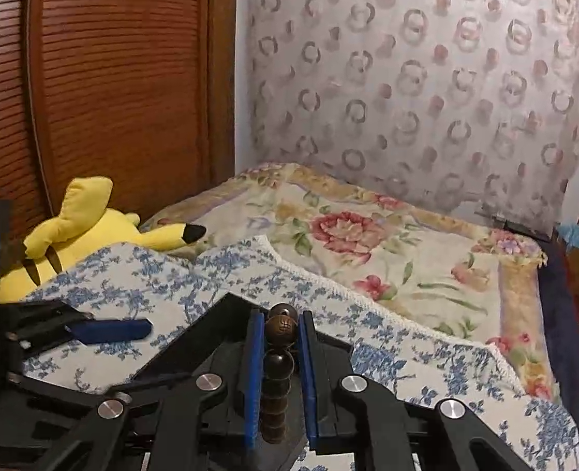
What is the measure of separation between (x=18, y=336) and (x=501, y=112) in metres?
2.063

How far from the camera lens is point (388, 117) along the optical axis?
5.872 ft

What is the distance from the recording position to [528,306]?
748 mm

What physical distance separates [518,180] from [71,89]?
2.178 metres

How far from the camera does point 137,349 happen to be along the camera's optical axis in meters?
0.290

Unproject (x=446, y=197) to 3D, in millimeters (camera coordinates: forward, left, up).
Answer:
(1839, -996, 242)

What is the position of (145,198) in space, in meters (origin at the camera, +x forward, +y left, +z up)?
(1.071, 0.523, 0.137)

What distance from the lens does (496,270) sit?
0.899 metres

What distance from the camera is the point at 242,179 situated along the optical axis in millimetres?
1356

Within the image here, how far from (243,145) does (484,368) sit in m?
2.175

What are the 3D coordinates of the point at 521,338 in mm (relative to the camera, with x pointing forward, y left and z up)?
(637, -608, -262)

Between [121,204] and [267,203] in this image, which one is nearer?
[121,204]

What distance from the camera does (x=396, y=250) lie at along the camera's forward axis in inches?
39.31

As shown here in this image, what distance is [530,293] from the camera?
800 mm

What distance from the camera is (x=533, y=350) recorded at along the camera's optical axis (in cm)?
59.8

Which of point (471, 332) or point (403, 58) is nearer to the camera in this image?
point (471, 332)

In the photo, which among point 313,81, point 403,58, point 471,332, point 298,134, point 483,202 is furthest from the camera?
point 298,134

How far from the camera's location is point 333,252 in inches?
38.11

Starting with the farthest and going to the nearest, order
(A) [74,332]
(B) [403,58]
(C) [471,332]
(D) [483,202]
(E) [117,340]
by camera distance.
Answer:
1. (D) [483,202]
2. (B) [403,58]
3. (C) [471,332]
4. (E) [117,340]
5. (A) [74,332]

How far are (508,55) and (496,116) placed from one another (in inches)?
15.30

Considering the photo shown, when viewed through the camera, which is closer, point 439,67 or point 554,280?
point 554,280

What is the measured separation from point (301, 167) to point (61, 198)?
1003 mm

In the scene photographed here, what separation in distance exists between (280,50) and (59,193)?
1699 mm
